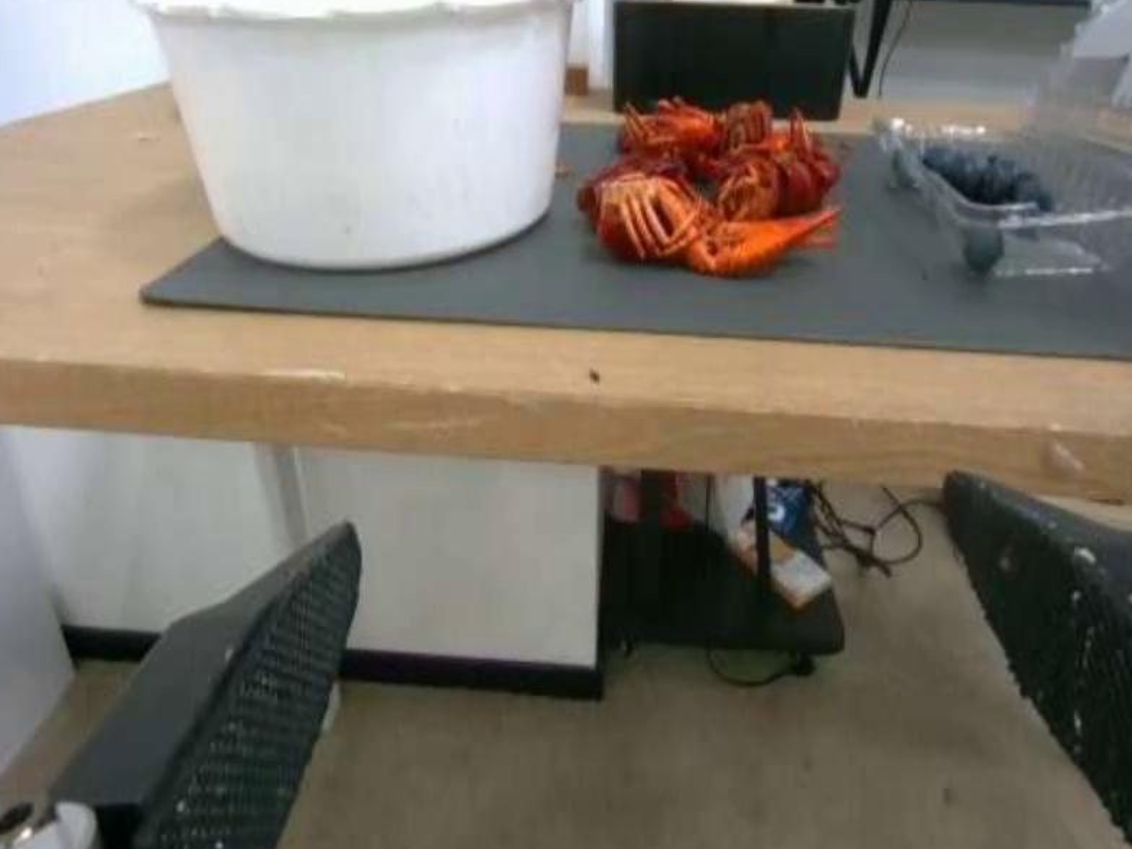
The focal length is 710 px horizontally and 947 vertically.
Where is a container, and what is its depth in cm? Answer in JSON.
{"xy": [370, 116], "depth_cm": 31.2}
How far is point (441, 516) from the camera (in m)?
1.132
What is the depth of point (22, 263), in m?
0.374
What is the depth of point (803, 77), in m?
0.688
